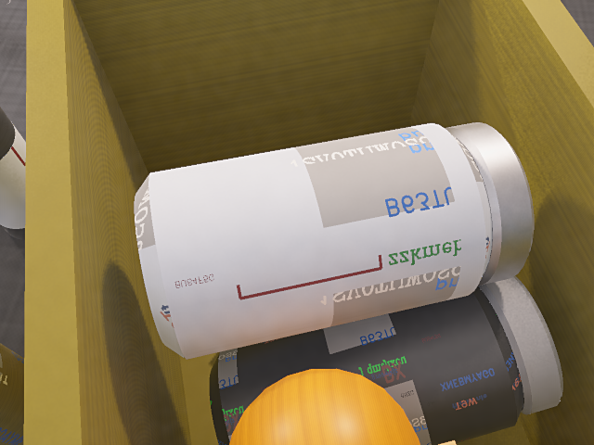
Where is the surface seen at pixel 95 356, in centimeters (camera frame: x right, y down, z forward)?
(-5.9, 3.9, 16.1)

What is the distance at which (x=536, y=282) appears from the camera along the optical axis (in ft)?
0.812

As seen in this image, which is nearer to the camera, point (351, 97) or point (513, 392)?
point (513, 392)

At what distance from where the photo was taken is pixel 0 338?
0.326 meters

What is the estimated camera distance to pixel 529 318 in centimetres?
20.3

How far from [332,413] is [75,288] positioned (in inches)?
3.13

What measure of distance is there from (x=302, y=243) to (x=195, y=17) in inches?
5.69

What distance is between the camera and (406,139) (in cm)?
18.8

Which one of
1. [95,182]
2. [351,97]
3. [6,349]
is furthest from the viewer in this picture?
[351,97]

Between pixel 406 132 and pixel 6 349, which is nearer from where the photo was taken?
pixel 406 132

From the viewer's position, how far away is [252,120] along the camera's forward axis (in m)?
0.329

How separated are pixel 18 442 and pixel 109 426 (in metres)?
0.157

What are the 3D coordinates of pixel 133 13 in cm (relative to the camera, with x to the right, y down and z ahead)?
(-7.3, -9.4, 24.9)

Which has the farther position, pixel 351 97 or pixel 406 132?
pixel 351 97

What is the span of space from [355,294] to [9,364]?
181mm

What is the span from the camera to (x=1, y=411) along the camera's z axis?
0.254 metres

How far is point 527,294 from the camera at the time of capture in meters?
0.209

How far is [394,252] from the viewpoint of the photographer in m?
0.173

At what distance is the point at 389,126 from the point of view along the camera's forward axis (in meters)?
0.366

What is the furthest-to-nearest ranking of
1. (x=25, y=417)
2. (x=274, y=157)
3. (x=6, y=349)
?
(x=6, y=349), (x=274, y=157), (x=25, y=417)

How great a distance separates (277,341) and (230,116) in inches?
5.95

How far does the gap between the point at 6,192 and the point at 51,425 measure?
0.215 meters

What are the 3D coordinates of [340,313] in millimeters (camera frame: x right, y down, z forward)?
(14, 30, 182)
